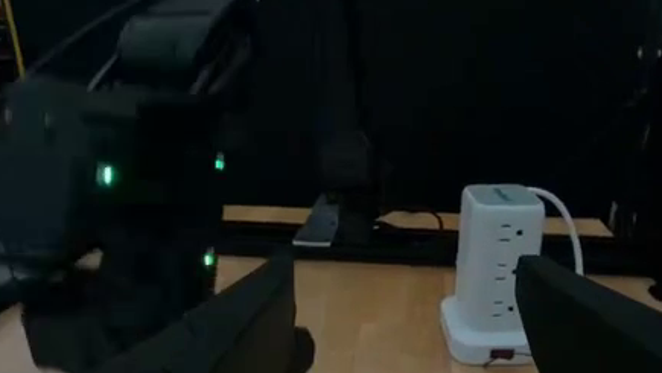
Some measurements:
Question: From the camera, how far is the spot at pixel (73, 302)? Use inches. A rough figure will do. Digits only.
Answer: 9

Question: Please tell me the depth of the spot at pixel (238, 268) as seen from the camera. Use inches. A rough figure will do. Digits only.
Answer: 24

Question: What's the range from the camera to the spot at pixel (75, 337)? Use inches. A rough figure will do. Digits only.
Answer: 9

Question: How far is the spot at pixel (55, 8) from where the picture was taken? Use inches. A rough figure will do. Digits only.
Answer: 48

